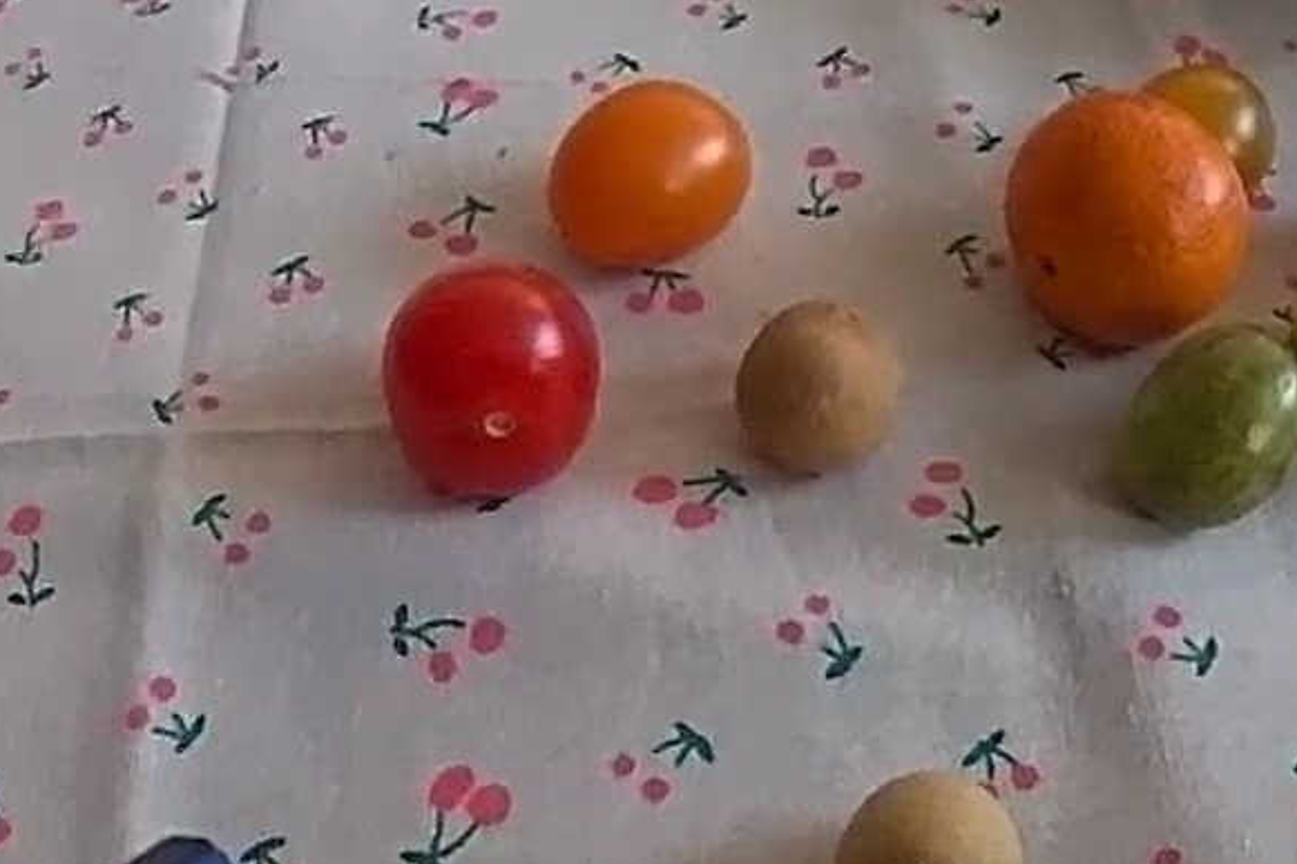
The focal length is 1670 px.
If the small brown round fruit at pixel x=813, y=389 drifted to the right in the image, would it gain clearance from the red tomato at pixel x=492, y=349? yes
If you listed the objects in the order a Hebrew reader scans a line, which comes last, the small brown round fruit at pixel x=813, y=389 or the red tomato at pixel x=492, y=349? the red tomato
